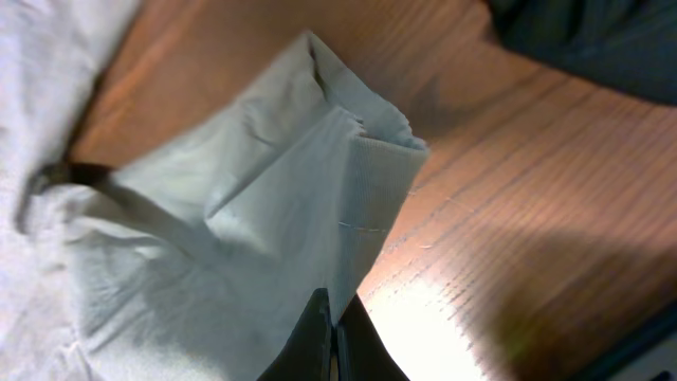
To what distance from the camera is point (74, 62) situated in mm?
314

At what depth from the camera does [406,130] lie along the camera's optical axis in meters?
0.247

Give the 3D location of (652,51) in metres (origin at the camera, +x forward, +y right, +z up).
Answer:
(0.179, 0.166, 0.072)

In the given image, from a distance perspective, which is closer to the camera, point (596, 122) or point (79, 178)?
point (596, 122)

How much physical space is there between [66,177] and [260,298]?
0.227 meters

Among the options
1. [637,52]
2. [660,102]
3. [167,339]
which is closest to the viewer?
[637,52]

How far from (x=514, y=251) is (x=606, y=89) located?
11.9 centimetres

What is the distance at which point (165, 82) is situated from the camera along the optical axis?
11.73 inches

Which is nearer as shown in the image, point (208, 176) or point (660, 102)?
point (660, 102)

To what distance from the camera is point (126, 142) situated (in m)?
0.308

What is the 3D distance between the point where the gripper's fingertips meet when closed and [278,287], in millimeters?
182

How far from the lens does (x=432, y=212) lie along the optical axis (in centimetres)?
24.5

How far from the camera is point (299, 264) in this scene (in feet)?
0.853

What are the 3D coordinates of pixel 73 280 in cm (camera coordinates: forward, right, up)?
(30.0, -23.1, -8.2)

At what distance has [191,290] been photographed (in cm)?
28.9

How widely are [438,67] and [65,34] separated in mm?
335

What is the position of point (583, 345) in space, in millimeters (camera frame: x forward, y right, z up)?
(223, 163, -103)

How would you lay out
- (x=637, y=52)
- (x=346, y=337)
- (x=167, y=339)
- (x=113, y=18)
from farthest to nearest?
(x=113, y=18) > (x=167, y=339) > (x=637, y=52) > (x=346, y=337)

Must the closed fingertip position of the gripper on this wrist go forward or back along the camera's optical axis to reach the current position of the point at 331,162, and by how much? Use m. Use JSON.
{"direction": "forward", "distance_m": 0.162}

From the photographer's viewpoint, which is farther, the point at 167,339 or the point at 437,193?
the point at 167,339

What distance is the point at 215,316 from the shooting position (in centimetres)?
28.2

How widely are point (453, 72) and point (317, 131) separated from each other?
106 mm

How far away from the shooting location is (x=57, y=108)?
0.319 m

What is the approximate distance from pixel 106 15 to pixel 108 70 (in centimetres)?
4.8

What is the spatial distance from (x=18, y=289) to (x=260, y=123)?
0.992 ft

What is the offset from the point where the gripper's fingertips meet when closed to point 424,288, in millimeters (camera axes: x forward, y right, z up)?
(152, 65, -37)

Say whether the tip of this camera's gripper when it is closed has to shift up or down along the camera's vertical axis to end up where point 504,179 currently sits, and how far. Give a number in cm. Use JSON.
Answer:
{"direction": "up", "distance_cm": 4.1}
